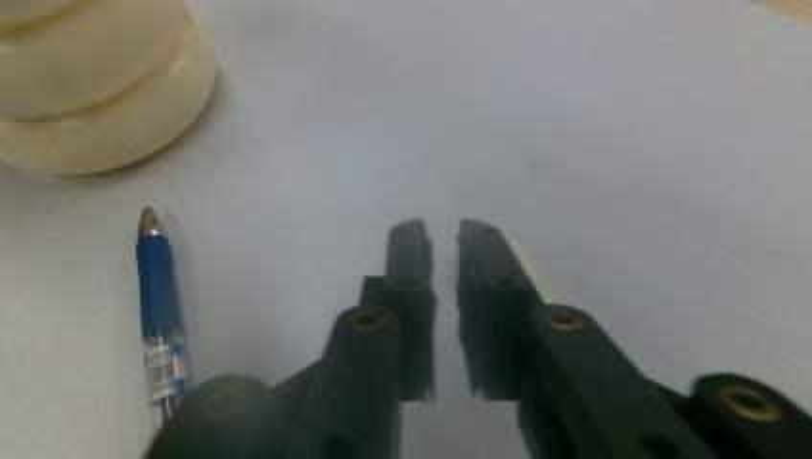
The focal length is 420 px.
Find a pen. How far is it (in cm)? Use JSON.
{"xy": [157, 287], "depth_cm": 14.2}
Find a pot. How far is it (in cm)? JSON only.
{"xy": [87, 87], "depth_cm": 14.2}
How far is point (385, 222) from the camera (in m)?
0.164
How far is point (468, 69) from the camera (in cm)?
20.7
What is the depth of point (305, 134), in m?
0.187
